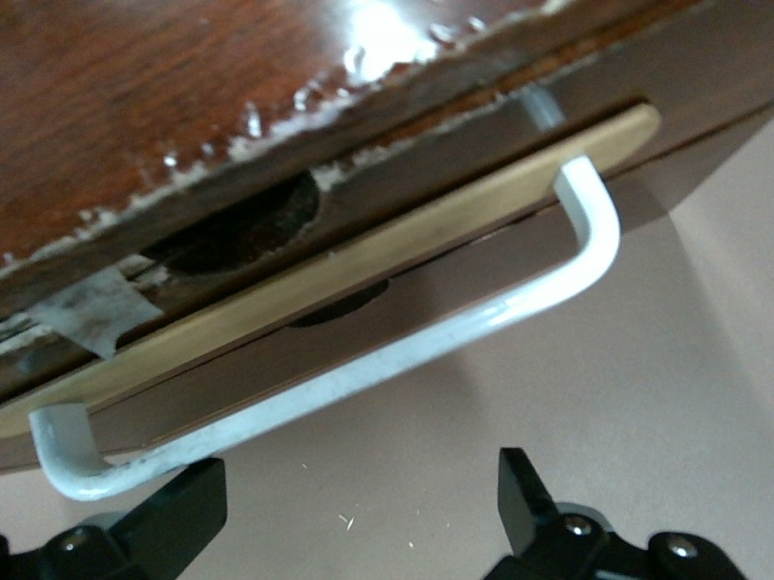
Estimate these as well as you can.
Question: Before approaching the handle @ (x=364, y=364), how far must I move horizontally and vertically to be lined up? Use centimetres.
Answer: 0.4 cm right, 4.9 cm up

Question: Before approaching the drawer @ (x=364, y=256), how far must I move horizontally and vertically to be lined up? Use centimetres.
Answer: 0.4 cm right, 7.6 cm up

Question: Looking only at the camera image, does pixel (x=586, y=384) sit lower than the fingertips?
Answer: no

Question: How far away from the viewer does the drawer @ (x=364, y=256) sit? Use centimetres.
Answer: 12.3 cm

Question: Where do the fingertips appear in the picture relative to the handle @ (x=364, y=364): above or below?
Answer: below

